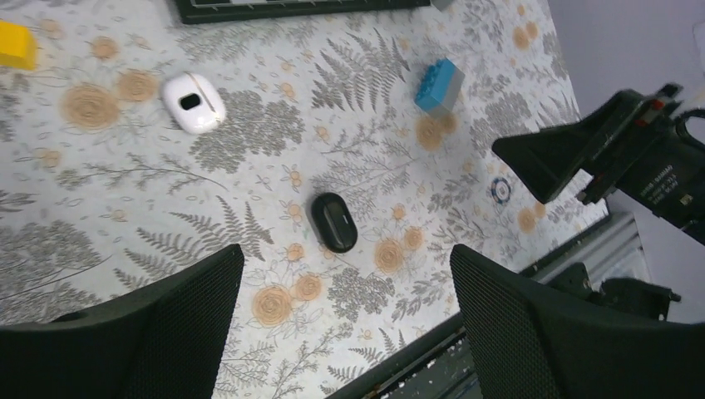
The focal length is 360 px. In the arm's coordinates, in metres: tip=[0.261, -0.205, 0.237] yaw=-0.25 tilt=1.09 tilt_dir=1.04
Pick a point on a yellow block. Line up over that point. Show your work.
Yellow block: pixel (18, 45)
Going straight down, the gripper lands at: (240, 252)
Error right in the image ≈ -0.173 m
Error up in the image ≈ 0.150 m
Image right, in the arm's axes = (cos(yaw), sin(yaw)) = (cos(-0.25), sin(-0.25)) = (0.969, -0.247)
Image up, in the arm's axes = (-sin(yaw), cos(yaw)) = (0.247, 0.969)
Move = error right × image right + error up × image up = -0.173 × (0.969, -0.247) + 0.150 × (0.247, 0.969) = (-0.131, 0.188) m
Goal = tip + move = (0.261, -0.205) + (-0.131, 0.188) = (0.130, -0.017) m
Distance to move = √((-0.131)² + 0.188²) = 0.229 m
Lined up before moving (within 0.02 m)? 0.229 ≥ 0.02, so no
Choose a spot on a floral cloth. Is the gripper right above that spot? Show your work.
Floral cloth: pixel (130, 194)
Going straight down, the gripper lands at: (240, 252)
Error right in the image ≈ -0.096 m
Error up in the image ≈ 0.048 m
Image right, in the arm's axes = (cos(yaw), sin(yaw)) = (cos(-0.25), sin(-0.25)) = (0.969, -0.247)
Image up, in the arm's axes = (-sin(yaw), cos(yaw)) = (0.247, 0.969)
Move = error right × image right + error up × image up = -0.096 × (0.969, -0.247) + 0.048 × (0.247, 0.969) = (-0.081, 0.070) m
Goal = tip + move = (0.261, -0.205) + (-0.081, 0.070) = (0.180, -0.135) m
Distance to move = √((-0.081)² + 0.070²) = 0.107 m
Lined up (within 0.02 m)? 0.107 ≥ 0.02, so no
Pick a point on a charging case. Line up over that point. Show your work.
Charging case: pixel (189, 93)
Going straight down, the gripper lands at: (240, 252)
Error right in the image ≈ -0.057 m
Error up in the image ≈ 0.139 m
Image right, in the arm's axes = (cos(yaw), sin(yaw)) = (cos(-0.25), sin(-0.25)) = (0.969, -0.247)
Image up, in the arm's axes = (-sin(yaw), cos(yaw)) = (0.247, 0.969)
Move = error right × image right + error up × image up = -0.057 × (0.969, -0.247) + 0.139 × (0.247, 0.969) = (-0.021, 0.149) m
Goal = tip + move = (0.261, -0.205) + (-0.021, 0.149) = (0.240, -0.056) m
Distance to move = √((-0.021)² + 0.149²) = 0.150 m
Lined up before moving (within 0.02 m)? 0.150 ≥ 0.02, so no
